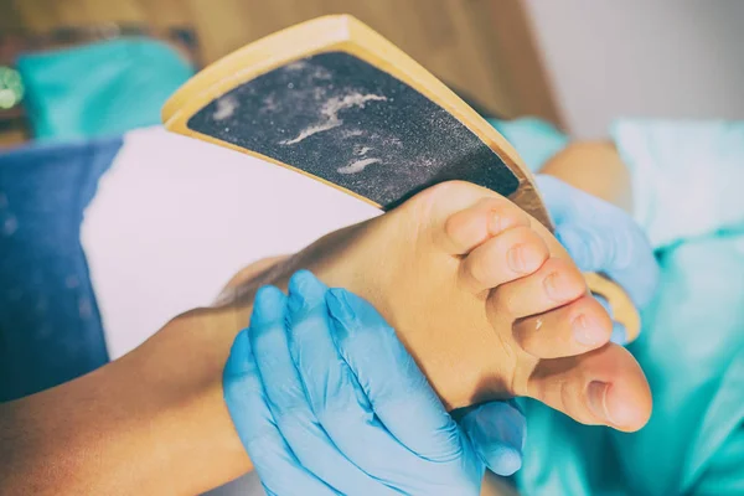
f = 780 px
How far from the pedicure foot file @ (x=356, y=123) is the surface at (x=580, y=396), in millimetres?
171
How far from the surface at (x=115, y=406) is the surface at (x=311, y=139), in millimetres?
205
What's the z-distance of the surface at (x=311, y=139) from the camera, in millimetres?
367
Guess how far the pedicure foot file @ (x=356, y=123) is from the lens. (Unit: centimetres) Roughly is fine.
36
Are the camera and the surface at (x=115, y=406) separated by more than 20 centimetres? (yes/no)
yes
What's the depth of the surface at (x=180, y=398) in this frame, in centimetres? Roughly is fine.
46
